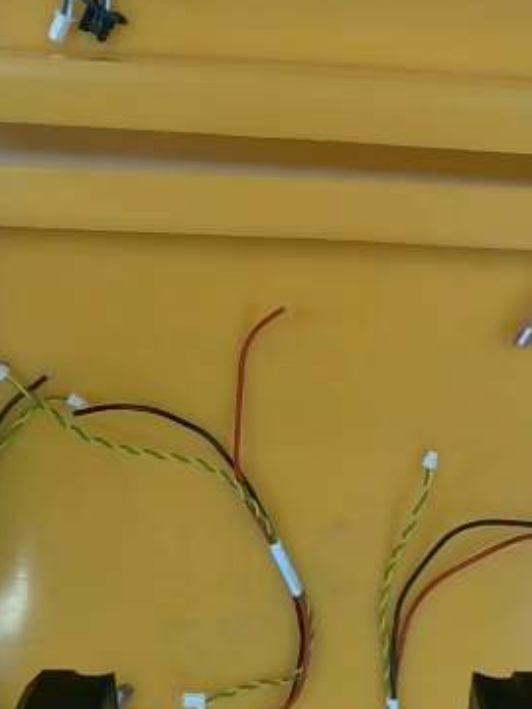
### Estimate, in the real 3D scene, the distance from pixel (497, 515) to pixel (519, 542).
1.4 cm

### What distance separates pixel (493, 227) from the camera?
18.5 cm

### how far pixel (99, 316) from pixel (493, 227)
13.7 cm

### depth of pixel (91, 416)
27.5 cm

